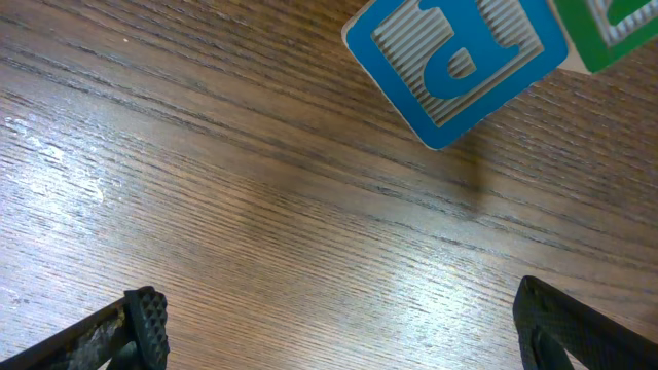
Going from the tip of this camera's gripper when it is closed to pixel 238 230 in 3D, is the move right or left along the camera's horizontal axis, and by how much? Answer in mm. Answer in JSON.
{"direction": "left", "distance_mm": 31}

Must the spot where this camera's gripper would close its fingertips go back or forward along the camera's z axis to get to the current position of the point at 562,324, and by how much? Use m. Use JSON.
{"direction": "back", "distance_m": 0.025}

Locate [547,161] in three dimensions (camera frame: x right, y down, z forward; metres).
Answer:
(0.065, -0.007, 0.099)

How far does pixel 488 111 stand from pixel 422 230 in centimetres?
5.6

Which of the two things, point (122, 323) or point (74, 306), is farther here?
point (74, 306)

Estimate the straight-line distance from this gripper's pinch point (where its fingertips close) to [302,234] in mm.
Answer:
27

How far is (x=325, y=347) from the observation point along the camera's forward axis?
0.457ft

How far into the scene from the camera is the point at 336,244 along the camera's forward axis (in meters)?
0.115

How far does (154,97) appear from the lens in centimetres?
9.5

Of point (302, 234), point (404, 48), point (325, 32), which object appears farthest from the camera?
point (302, 234)

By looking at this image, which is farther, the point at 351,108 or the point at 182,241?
the point at 182,241

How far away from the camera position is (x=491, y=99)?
0.063 meters

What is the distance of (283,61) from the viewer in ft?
0.293

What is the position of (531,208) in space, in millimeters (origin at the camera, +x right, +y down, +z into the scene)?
(64, 7, 106)

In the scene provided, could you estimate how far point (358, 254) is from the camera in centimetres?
11.7

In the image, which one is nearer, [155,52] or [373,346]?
[155,52]

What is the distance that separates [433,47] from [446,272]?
0.085 m

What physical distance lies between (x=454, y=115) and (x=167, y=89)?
0.254ft

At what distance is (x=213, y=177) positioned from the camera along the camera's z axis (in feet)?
0.346

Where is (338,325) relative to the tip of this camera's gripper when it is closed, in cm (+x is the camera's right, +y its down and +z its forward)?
(0.4, 2.2, 3.8)

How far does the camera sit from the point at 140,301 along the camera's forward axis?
3.13 inches

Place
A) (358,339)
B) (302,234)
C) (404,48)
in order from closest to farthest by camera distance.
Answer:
1. (404,48)
2. (302,234)
3. (358,339)

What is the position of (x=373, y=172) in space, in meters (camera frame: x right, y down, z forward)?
(0.013, -0.004, 0.103)

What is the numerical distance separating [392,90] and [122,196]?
0.096m

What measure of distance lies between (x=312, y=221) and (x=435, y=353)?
3.20 inches

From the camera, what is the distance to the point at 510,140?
0.096m

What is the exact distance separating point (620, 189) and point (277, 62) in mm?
110
